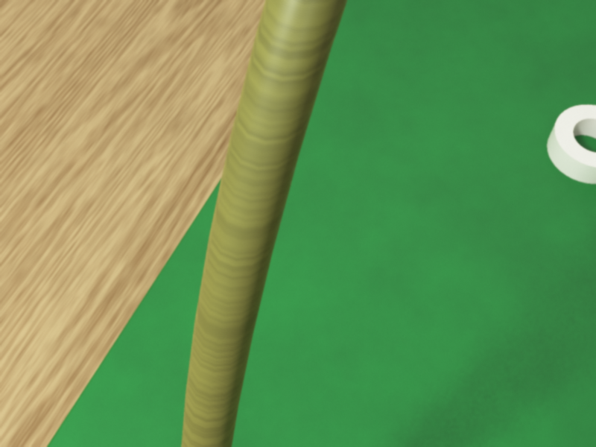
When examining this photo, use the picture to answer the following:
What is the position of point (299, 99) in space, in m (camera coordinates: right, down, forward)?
(0.000, -0.023, 0.153)

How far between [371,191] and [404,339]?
0.12 m

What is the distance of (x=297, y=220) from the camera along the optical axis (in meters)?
0.57

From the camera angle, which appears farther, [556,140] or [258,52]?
[556,140]

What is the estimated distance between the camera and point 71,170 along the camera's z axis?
1.41 meters

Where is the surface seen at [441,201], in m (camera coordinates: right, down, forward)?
(0.101, -0.015, 0.579)

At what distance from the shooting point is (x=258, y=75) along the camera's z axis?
0.500 feet

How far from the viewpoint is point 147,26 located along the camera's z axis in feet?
5.28

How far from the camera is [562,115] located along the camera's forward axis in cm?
60.1

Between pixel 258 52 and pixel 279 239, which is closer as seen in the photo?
pixel 258 52

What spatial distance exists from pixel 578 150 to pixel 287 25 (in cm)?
48.2

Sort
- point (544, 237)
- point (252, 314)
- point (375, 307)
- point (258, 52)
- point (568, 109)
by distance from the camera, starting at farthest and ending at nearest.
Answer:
point (568, 109), point (544, 237), point (375, 307), point (252, 314), point (258, 52)

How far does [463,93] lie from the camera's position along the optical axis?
2.085 ft

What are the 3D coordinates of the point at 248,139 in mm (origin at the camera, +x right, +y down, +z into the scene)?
(-9, -16, 158)

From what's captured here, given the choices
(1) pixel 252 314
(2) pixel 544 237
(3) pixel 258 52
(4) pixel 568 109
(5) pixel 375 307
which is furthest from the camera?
(4) pixel 568 109

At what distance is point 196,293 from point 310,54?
398 mm

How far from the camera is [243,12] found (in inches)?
64.53

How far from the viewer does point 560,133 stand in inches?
23.31

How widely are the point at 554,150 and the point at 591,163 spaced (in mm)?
28

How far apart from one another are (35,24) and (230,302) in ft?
5.10

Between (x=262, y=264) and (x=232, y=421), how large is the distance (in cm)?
5.9

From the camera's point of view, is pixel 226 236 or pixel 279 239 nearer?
pixel 226 236

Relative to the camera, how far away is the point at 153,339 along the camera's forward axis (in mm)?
514
